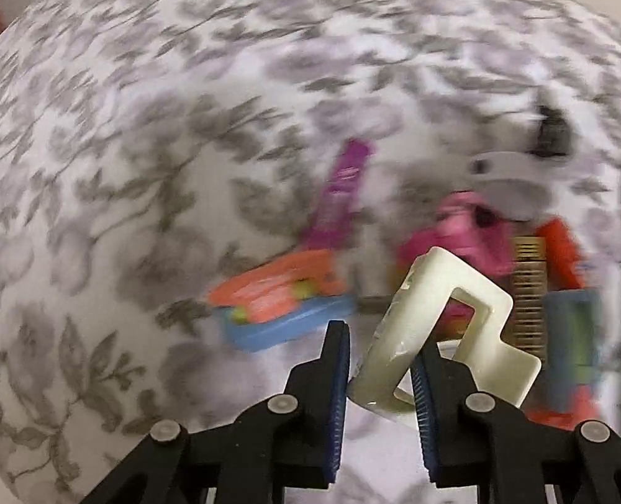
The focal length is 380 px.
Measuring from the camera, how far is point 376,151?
25.1cm

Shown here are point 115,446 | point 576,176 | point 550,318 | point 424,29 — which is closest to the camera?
point 550,318

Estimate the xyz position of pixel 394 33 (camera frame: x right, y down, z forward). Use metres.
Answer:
(0.068, -0.195, 0.294)

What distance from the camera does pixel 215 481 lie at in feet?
0.235

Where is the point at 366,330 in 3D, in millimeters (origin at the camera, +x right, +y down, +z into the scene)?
(31, 44, 211)

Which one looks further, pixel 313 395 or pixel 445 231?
pixel 445 231

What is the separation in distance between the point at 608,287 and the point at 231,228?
0.847 ft

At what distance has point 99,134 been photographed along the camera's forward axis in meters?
0.280

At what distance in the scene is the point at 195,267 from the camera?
231 mm

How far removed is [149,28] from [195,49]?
3.48 inches

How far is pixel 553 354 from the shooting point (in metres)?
0.170

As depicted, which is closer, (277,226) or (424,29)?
(277,226)

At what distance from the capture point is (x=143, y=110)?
283 mm

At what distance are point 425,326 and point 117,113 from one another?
307mm

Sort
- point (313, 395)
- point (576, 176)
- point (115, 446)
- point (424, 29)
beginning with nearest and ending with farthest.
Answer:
1. point (313, 395)
2. point (115, 446)
3. point (576, 176)
4. point (424, 29)

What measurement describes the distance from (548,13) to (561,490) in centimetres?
46.0

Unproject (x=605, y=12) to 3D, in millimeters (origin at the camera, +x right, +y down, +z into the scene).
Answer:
(374, -320, 312)

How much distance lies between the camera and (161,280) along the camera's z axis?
0.755 ft

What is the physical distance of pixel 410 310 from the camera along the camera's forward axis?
0.334 feet

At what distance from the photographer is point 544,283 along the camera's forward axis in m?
0.198

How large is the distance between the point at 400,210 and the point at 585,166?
160 millimetres

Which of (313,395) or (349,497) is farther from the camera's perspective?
(349,497)

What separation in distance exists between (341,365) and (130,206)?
21.4 centimetres
